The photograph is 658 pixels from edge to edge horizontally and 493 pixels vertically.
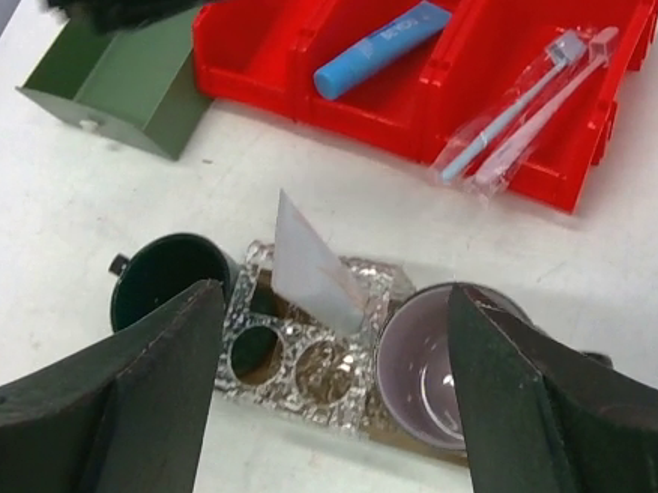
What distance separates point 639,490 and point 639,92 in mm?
459

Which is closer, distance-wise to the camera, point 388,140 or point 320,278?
point 320,278

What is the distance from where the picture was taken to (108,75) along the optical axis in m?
0.656

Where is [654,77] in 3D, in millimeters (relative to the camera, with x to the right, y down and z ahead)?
(250, -130, 439)

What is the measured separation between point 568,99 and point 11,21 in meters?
0.713

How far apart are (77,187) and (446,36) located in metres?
0.405

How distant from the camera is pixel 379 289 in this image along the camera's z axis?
338 millimetres

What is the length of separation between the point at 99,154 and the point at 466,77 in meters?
0.391

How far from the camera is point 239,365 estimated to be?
0.359m

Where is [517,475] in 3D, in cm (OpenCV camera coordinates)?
(2.9, 3.5, 9.1)

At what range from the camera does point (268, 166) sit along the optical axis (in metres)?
0.537

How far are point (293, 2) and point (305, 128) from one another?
0.150 meters

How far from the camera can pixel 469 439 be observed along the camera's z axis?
123 mm

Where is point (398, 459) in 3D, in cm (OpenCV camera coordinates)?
(4.8, 14.5, 40.8)

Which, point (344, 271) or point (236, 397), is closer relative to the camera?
point (344, 271)

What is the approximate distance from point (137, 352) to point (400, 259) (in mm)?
373

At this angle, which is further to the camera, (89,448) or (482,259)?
(482,259)

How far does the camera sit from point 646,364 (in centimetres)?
37.4

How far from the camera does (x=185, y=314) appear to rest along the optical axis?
116 millimetres

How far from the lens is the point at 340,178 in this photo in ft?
1.659

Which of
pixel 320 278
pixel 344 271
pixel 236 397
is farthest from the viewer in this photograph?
pixel 236 397

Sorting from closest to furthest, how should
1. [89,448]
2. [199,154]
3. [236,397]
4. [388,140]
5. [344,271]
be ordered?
[89,448] → [344,271] → [236,397] → [388,140] → [199,154]

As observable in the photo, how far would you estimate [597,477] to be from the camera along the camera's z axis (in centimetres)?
6.3
